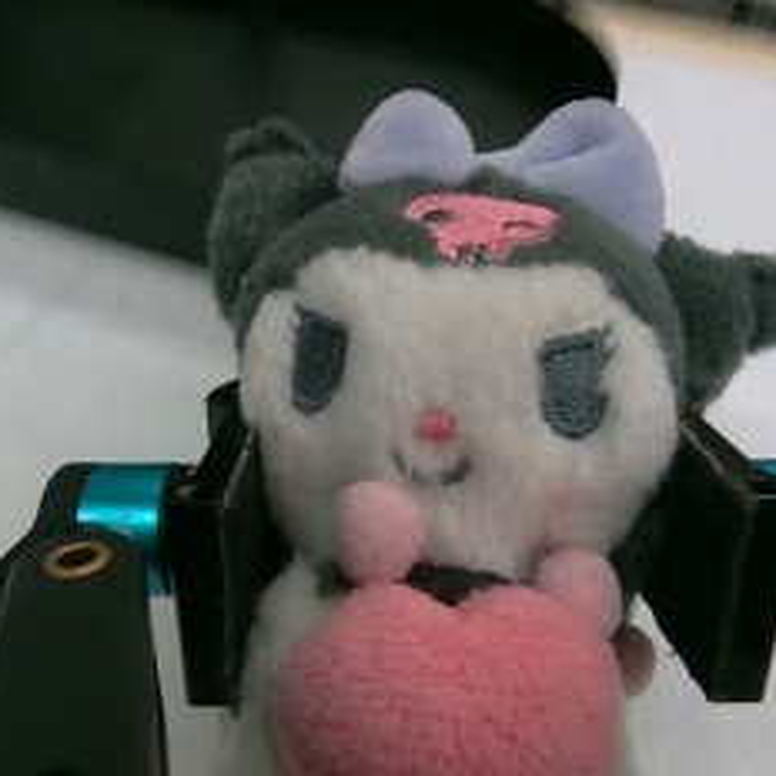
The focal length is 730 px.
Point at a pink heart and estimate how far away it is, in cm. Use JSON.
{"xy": [446, 704], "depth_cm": 5.1}
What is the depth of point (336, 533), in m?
0.062
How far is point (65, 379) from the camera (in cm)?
17.9
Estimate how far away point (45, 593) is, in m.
0.061
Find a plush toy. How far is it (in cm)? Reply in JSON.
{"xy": [486, 332], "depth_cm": 6.5}
